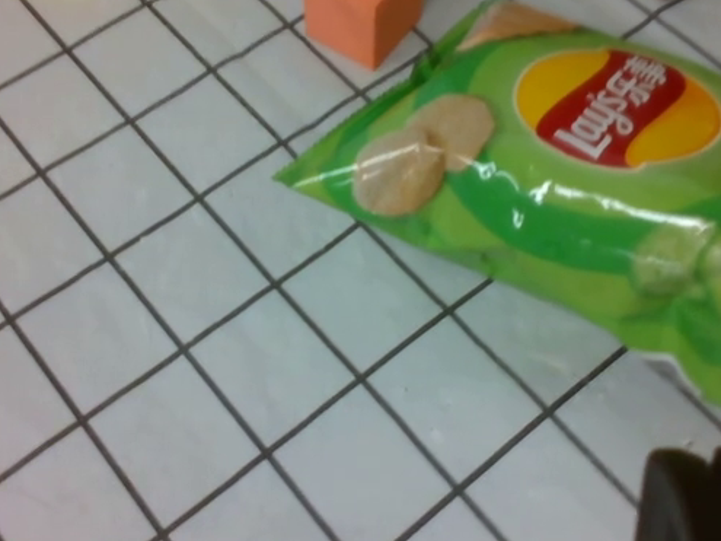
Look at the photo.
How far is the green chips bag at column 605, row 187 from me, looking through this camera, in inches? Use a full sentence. From the lens, the green chips bag at column 605, row 187 is about 10.1 in away.
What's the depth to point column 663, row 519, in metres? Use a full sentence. The distance between the lens and point column 663, row 519 is 0.106 m.
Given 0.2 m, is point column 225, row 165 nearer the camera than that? no
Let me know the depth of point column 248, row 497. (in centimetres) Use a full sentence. Relative to the camera, point column 248, row 497 sits at a depth of 27.5 cm.
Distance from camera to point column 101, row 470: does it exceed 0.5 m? no
